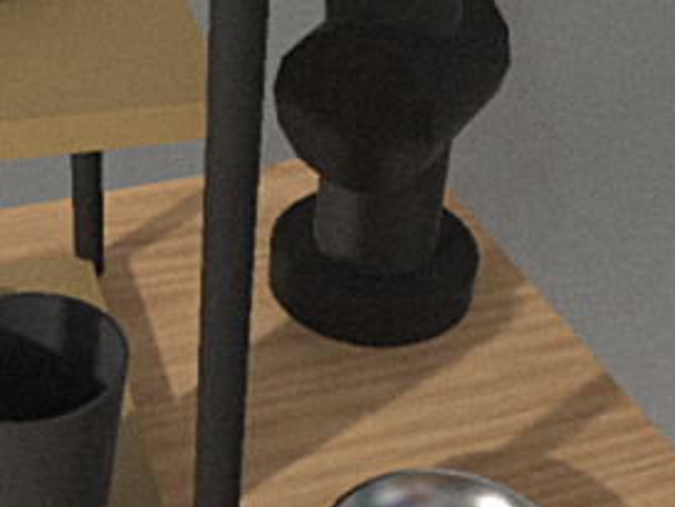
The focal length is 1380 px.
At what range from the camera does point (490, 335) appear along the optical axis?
2.639 ft

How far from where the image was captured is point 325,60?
70.0 centimetres

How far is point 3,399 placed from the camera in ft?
2.029

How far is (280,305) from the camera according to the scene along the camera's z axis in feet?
2.628

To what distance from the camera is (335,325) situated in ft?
2.547

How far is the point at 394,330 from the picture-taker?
0.774m

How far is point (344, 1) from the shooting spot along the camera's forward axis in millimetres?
696
